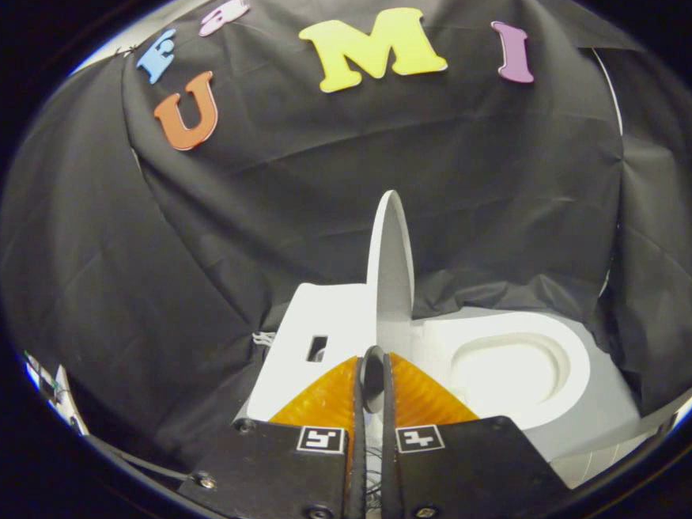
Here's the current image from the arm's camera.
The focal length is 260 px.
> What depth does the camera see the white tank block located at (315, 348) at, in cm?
43.7 cm.
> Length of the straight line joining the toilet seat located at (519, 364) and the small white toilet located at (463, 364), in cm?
16.1 cm.
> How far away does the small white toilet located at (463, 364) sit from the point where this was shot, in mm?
572 mm.
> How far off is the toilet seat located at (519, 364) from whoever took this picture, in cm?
50.3 cm.
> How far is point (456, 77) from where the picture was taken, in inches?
20.4 in.
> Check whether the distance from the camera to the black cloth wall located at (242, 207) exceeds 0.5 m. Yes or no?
Yes.
